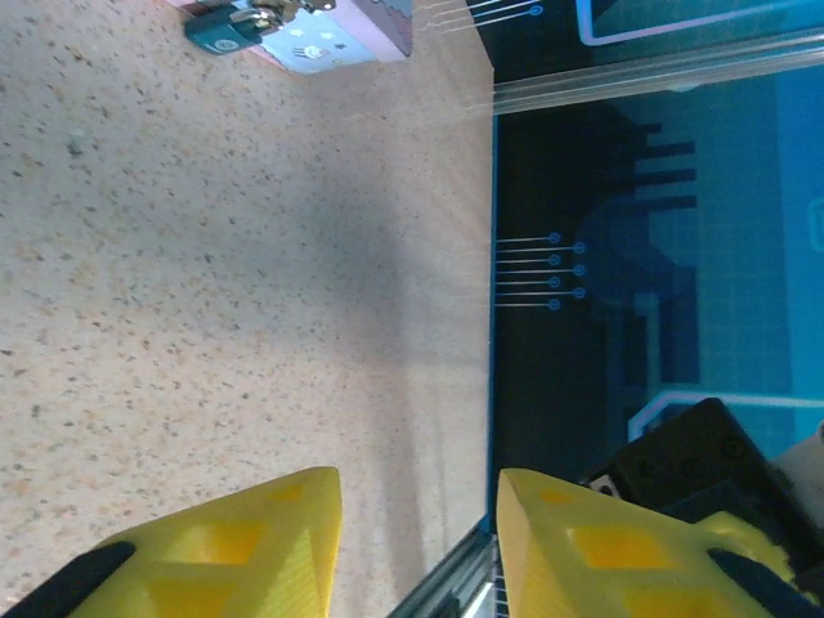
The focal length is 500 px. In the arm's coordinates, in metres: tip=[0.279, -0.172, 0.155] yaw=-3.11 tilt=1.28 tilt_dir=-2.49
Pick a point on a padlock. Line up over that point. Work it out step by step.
Padlock: at (224, 31)
Spot straight below the gripper: left of the image
Gap right in the image ≈ 0.071 m
Gap up in the image ≈ 0.172 m
Image right, in the arm's axes = (cos(yaw), sin(yaw)) = (cos(-3.11), sin(-3.11)) = (-1.000, -0.032)
Image up, in the arm's axes = (-sin(yaw), cos(yaw)) = (0.032, -1.000)
Move = gap right × image right + gap up × image up = 0.071 × (-1.000, -0.032) + 0.172 × (0.032, -1.000) = (-0.065, -0.174) m
Goal = tip + move = (0.279, -0.172) + (-0.065, -0.174) = (0.214, -0.346) m
Length of the move = √((-0.065)² + (-0.174)²) = 0.186 m
Already lined up (within 0.02 m)? 0.186 ≥ 0.02, so no
